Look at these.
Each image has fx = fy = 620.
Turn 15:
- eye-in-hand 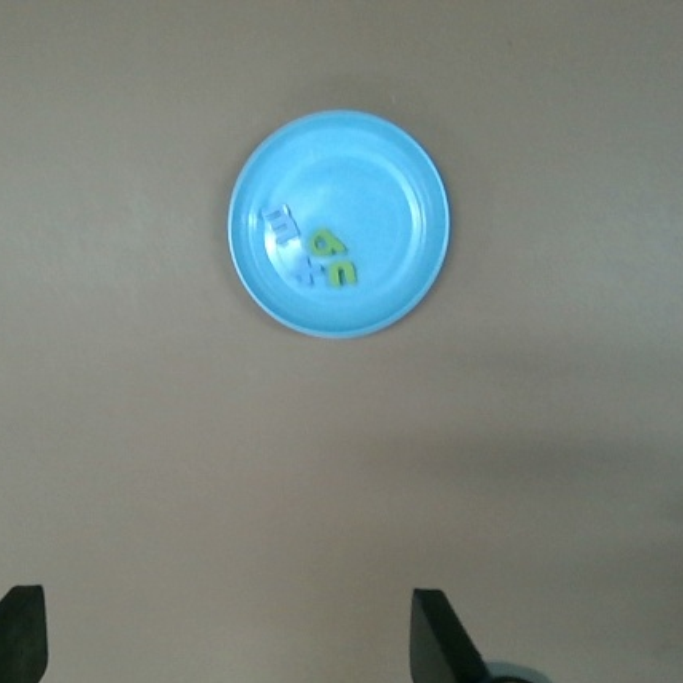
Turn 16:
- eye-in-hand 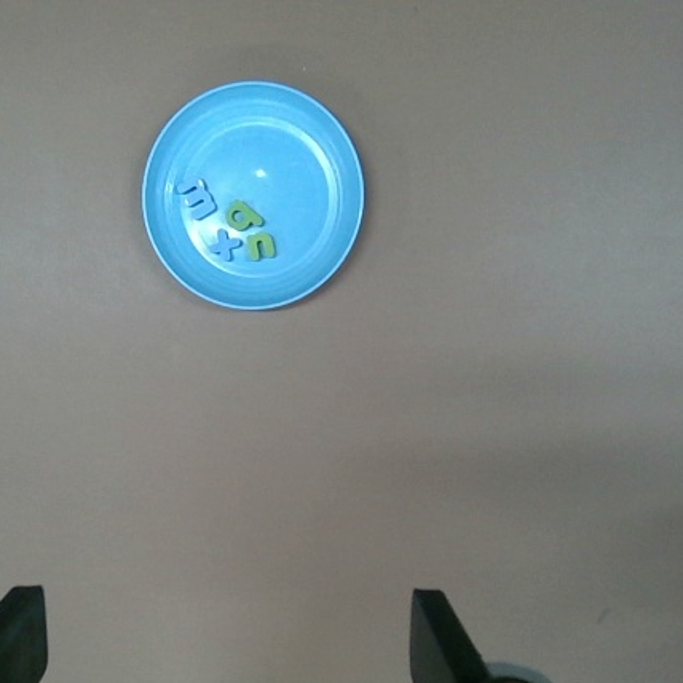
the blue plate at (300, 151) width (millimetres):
201
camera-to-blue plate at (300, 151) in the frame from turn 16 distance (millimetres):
562
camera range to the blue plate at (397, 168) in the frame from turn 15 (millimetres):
561
